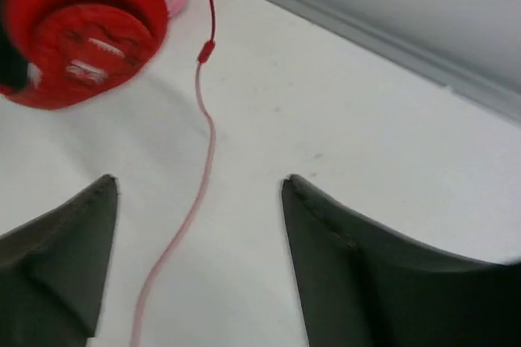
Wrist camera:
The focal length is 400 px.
(1) What is the lateral distance, with direction, from the gripper tips to the round red ear cups @ (83, 29)? I need it in cm. A rough figure will do. Don't use digits.
Solution: Left: six centimetres
(2) Measured only along the gripper's pointing direction, how far away from the fingertips is the round red ear cups @ (83, 29)? I need it in cm. A rough figure will do. Don't use digits.
Solution: Eight centimetres
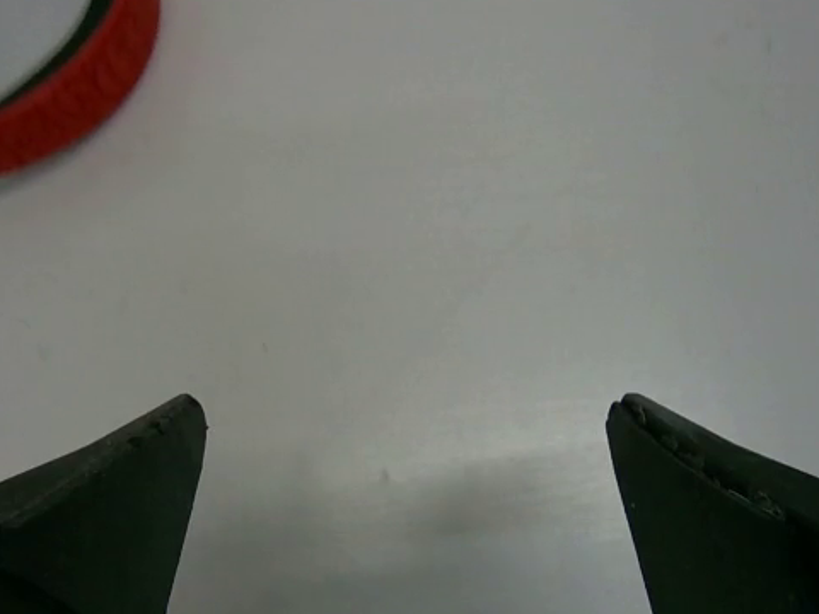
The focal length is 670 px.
(3) What is the lateral distance, with direction, from the gripper tips to the headband @ (65, 89)? I need it in cm. A rough figure will do. Don't use digits.
Solution: Left: twelve centimetres
(4) Measured only along the gripper's pointing direction, how far away from the fingertips is the headband @ (65, 89)? I need it in cm. A rough figure will do. Don't use digits.
Solution: Fourteen centimetres
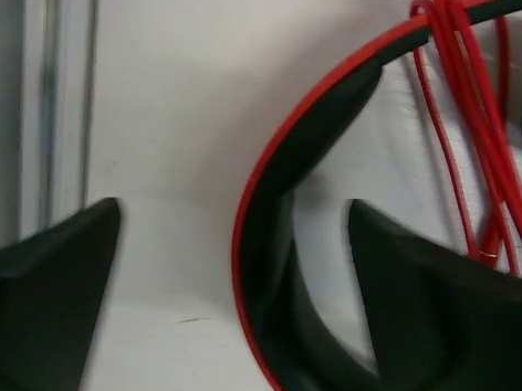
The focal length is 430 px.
(5) What is the lateral distance, with direction, from the gripper tips to the metal rail @ (58, 55)? I need it in cm. A rough figure will do. Don't use digits.
Solution: Left: seven centimetres
(6) Measured only along the gripper's pointing direction, how far away from the fingertips is the metal rail @ (58, 55)? I need it in cm. A rough figure will do. Don't use digits.
Solution: Seven centimetres
